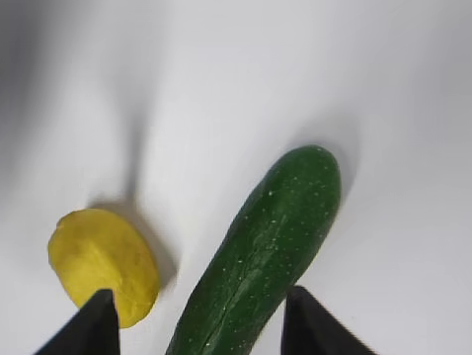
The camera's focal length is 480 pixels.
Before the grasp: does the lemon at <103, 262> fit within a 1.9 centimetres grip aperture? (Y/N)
N
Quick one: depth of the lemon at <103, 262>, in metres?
About 0.241 metres
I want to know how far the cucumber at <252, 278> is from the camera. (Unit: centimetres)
About 23.1 centimetres
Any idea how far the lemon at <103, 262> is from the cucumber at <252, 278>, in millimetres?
About 74 millimetres
